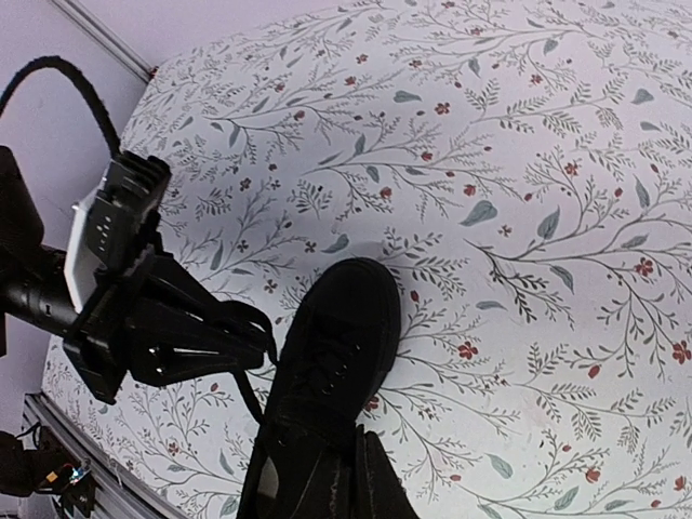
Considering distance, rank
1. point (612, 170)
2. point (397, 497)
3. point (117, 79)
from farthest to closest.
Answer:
1. point (117, 79)
2. point (612, 170)
3. point (397, 497)

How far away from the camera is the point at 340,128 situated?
1.271 ft

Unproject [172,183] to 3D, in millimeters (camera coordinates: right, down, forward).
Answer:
(-248, -105, 477)

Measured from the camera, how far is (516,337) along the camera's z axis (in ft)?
0.838

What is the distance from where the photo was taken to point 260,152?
423 mm

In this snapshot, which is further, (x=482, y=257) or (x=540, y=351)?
(x=482, y=257)

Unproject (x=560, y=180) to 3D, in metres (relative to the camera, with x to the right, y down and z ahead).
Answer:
(0.185, -0.067, 0.279)

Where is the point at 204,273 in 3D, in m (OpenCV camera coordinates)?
(-0.160, 0.018, 0.394)

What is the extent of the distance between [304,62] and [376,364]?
0.405 meters

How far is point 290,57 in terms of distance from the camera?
0.473 metres

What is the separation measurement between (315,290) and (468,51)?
0.315 m

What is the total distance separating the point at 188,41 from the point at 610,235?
29.90 inches

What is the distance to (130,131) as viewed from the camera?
1.973 ft

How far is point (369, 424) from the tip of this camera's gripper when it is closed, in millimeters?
201

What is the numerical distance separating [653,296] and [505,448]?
16.6 centimetres

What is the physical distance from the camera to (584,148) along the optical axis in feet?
0.910

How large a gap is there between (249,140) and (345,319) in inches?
11.34

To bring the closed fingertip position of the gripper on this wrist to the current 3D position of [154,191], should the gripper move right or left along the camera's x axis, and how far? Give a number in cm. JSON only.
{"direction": "left", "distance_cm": 8.2}

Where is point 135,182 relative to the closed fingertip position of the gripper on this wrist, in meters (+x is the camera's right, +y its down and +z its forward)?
(-0.086, -0.082, 0.035)

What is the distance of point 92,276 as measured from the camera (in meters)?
0.174

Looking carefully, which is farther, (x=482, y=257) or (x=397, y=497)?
(x=482, y=257)

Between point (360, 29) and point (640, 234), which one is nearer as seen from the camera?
point (640, 234)

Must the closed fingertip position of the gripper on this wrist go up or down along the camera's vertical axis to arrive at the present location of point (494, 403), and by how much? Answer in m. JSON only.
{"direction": "down", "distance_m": 0.057}

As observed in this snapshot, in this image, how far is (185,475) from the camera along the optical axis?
319 millimetres

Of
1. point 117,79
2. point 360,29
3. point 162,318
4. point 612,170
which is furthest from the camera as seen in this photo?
point 117,79

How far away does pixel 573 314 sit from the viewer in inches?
9.58

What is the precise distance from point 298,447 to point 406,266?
0.551ft
